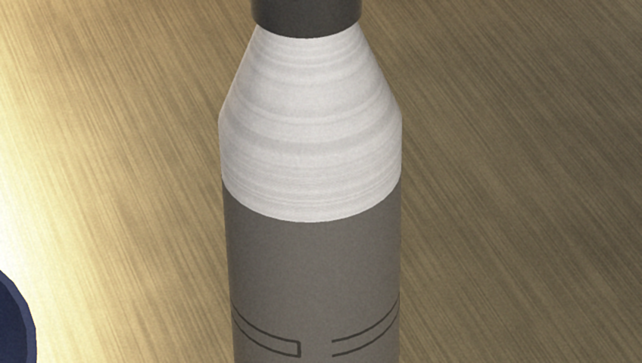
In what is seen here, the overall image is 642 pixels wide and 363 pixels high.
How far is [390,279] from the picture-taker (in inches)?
19.06

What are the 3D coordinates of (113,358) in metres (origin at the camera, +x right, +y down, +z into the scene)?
(-0.069, 0.059, 0.554)

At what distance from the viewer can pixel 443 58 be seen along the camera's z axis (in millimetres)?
692

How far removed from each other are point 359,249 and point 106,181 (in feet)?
0.622

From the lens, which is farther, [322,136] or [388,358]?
[388,358]

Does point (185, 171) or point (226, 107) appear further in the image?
point (185, 171)

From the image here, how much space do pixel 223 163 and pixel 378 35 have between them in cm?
25.5

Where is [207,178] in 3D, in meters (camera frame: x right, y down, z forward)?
(-0.043, -0.001, 0.630)

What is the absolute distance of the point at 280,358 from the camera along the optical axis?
0.489 metres

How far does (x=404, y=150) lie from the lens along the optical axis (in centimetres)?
64.2

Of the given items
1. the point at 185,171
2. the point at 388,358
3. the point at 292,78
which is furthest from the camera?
the point at 185,171

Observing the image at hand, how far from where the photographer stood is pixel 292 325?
47.9 centimetres

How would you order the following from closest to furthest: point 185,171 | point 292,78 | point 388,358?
point 292,78, point 388,358, point 185,171

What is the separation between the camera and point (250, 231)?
46.5cm

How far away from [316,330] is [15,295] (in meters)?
0.105

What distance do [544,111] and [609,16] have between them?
7.8 cm

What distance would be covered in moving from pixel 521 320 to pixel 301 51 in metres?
0.169

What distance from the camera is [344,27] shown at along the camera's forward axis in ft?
1.422

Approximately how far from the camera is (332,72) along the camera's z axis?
0.438m

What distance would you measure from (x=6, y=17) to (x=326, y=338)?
302mm

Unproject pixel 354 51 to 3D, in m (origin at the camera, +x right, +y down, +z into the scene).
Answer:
(0.009, -0.035, 0.442)

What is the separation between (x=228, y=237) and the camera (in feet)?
1.575
